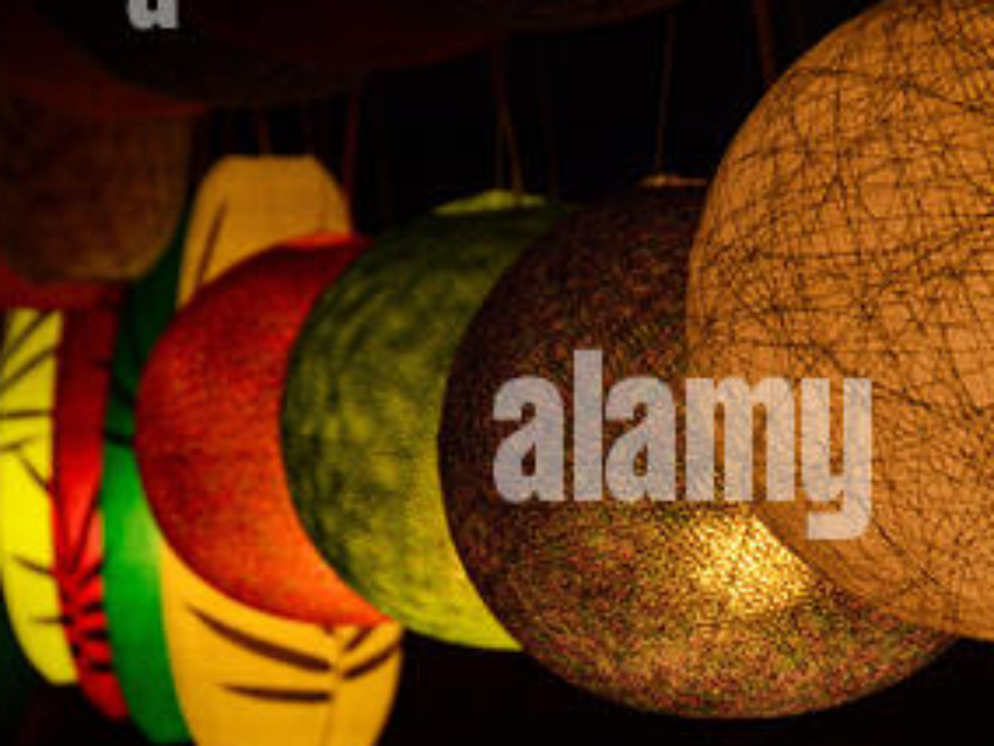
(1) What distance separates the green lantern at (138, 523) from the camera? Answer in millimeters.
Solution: 2039 mm.
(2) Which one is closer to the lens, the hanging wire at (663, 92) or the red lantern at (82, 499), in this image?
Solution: The hanging wire.
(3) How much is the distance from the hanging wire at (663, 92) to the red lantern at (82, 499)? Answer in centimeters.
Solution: 70.8 cm.
